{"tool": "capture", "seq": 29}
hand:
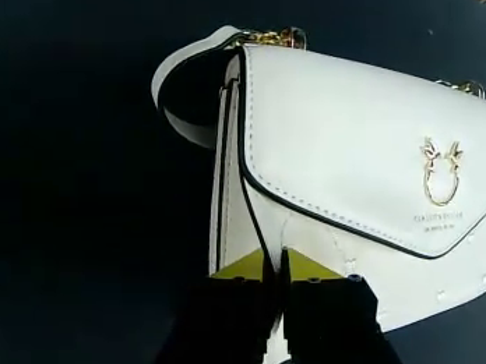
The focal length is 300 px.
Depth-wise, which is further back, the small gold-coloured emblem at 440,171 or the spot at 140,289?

the spot at 140,289

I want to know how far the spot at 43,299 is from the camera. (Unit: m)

0.148m

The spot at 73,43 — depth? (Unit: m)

0.152m

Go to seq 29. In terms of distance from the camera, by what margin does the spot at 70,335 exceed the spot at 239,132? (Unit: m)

0.047m

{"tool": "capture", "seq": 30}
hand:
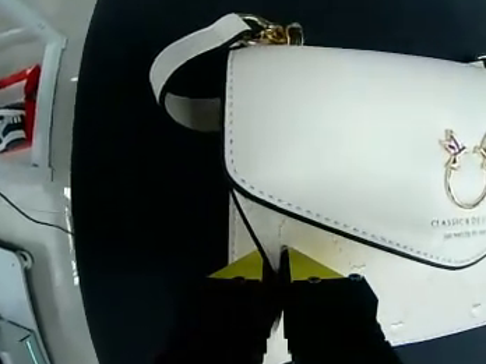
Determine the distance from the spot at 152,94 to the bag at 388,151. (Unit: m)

0.128m

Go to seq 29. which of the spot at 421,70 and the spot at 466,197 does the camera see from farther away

the spot at 421,70

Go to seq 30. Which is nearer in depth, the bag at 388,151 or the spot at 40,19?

the bag at 388,151

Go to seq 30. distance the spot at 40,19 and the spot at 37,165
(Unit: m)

0.536m

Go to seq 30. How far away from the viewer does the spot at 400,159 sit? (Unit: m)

0.104m

